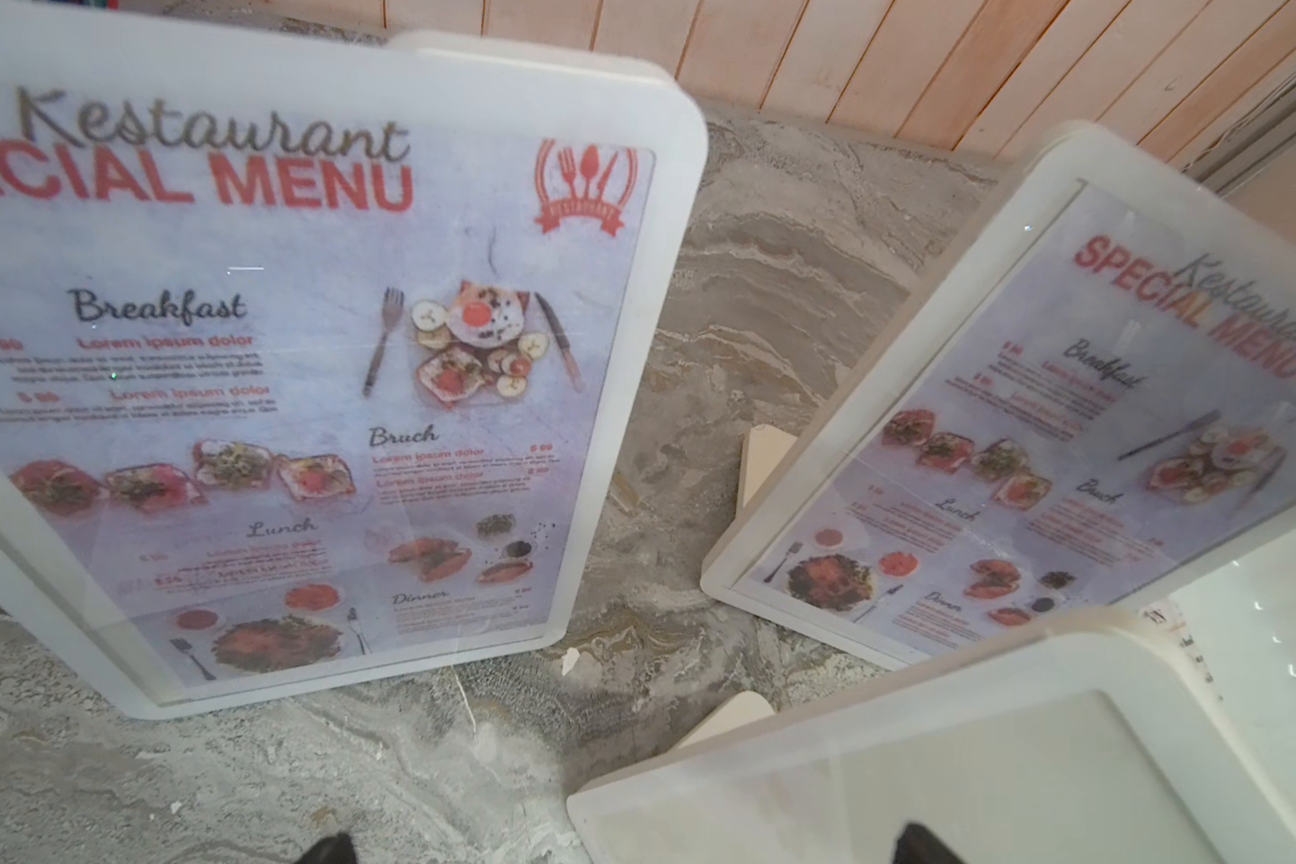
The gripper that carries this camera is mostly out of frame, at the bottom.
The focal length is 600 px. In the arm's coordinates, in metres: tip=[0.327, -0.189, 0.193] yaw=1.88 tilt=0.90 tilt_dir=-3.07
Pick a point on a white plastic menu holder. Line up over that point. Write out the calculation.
White plastic menu holder: pixel (221, 303)
Where the gripper would land: (504, 813)
Gap right in the picture ≈ -0.077 m
Gap up in the picture ≈ 0.089 m
Picture right, in the arm's axes = (cos(yaw), sin(yaw)) = (cos(1.88), sin(1.88)) = (-0.304, 0.953)
Picture up, in the arm's axes = (-sin(yaw), cos(yaw)) = (-0.953, -0.304)
Move = gap right * picture right + gap up * picture up = -0.077 * (-0.304, 0.953) + 0.089 * (-0.953, -0.304) = (-0.061, -0.100) m
Target = tip + move = (0.327, -0.189) + (-0.061, -0.100) = (0.266, -0.289) m
Distance to move = sqrt((-0.061)^2 + (-0.100)^2) = 0.117 m
Lined up to begin with (within 0.02 m)? 0.117 >= 0.02, so no
